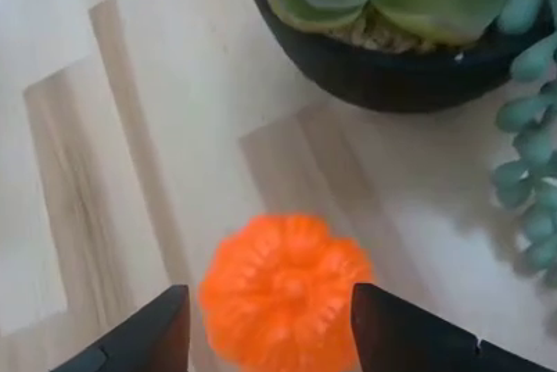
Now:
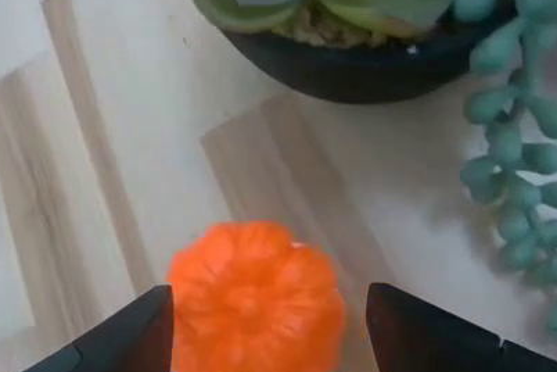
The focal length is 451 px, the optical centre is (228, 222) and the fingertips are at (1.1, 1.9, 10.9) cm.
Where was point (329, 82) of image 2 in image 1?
[374, 86]
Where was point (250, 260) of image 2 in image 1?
[294, 246]
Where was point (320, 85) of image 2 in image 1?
[365, 89]
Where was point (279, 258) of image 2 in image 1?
[321, 247]
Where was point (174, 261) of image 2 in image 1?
[220, 246]
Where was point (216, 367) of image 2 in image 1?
[261, 344]
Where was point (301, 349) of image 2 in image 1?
[339, 330]
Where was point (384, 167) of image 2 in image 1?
[414, 174]
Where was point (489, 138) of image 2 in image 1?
[518, 146]
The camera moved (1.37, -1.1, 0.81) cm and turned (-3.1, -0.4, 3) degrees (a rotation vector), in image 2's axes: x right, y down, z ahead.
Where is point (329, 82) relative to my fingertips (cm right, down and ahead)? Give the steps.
Match in image 1: (374, 86)
Lens distortion: small
Without the rotation = (374, 86) rotated by (3.1, 0.4, -3) degrees = (372, 51)
Disparity in x = 372 - 329 = 43 px
Pixels from centre = 372 - 228 = 144 px
Depth = (focal length * move right - pixels from centre * move ahead) / disparity = (451 * 1.37 - 144 * 0.81) / 43 = (617.87 - 116.64) / 43 = 501.23 / 43 = 11.7 cm
Right of the camera = (x - centre x) * depth / focal length = (329 - 228) * 11.7 / 451 = 2.6 cm
Down from the camera = (y - centre y) * depth / focal length = (82 - 222) * 11.7 / 451 = -3.6 cm
Offset = (right, down, depth) - fingertips = (2.6, -3.6, 11.7) - (1.1, 1.9, 10.9) = (1.5, -5.5, 0.8) cm
Between the fingers? no
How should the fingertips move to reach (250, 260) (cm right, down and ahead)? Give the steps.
Match in image 1: (294, 246)
Lens distortion: small
Without the rotation = (294, 246) rotated by (3.1, 0.4, -3) degrees = (298, 218)
Disparity in x = 298 - 250 = 48 px
Pixels from centre = 298 - 228 = 70 px
Depth = (focal length * move right - pixels from centre * move ahead) / disparity = (451 * 1.37 - 70 * 0.81) / 48 = (617.87 - 56.7) / 48 = 561.17 / 48 = 11.7 cm
Right of the camera = (x - centre x) * depth / focal length = (250 - 228) * 11.7 / 451 = 0.6 cm
Down from the camera = (y - centre y) * depth / focal length = (260 - 222) * 11.7 / 451 = 1.0 cm
Offset = (right, down, depth) - fingertips = (0.6, 1.0, 11.7) - (1.1, 1.9, 10.9) = (-0.5, -0.9, 0.8) cm
Between the fingers? maybe
